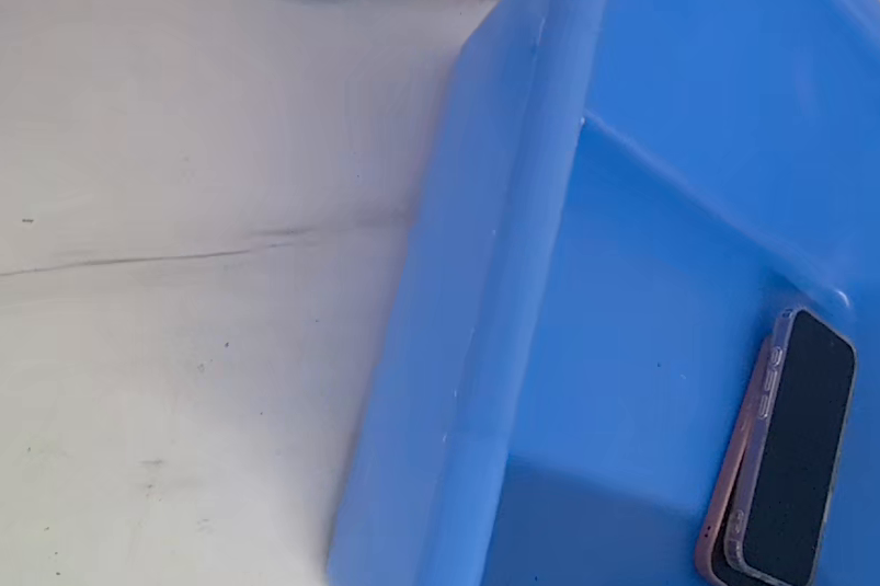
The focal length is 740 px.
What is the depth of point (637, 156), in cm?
38.9
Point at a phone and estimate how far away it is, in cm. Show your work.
Pixel: (806, 364)
Edges: (762, 579), (817, 318)
Span in pixels = √((817 - 762)² + (579 - 318)²) = 267 px
Physical span ≈ 15.1 cm
Distance = focal length × physical span / span in pixels = 740 × 15.1 / 267 = 41.9 cm
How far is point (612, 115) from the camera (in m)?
0.368
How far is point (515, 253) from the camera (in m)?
0.196
